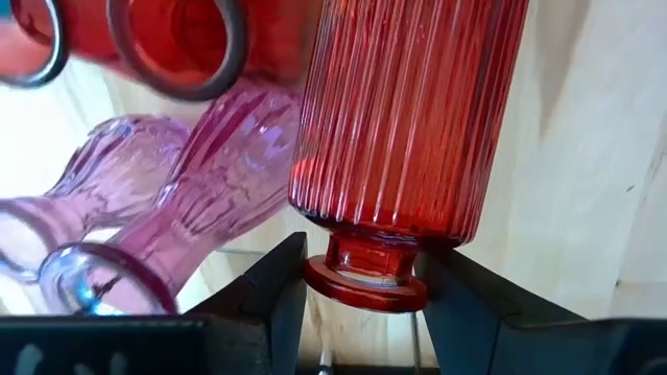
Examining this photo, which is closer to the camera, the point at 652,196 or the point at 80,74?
the point at 652,196

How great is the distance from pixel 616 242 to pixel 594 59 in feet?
0.475

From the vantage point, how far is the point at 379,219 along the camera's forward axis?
7.6 centimetres

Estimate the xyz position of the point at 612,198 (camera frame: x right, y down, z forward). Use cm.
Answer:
(20.4, 0.8, 24.4)

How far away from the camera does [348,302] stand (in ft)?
0.261

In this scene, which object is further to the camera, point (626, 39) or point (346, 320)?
point (346, 320)

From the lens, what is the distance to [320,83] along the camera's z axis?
8.5 centimetres

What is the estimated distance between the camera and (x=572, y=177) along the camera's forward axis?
0.241 m

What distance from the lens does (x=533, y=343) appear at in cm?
5.0

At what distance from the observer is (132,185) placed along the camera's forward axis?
0.166 meters

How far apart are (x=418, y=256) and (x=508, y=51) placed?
5.5 centimetres

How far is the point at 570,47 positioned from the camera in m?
0.207

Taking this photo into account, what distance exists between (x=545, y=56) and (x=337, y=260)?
209 mm

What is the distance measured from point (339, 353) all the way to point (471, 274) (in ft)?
1.045

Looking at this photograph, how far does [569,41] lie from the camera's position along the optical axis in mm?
206

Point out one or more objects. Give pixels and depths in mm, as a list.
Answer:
- ribbed red vase (405, 115): 75 mm

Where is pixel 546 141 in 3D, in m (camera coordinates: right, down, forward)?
(0.148, -0.032, 0.233)

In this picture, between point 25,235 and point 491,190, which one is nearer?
point 25,235
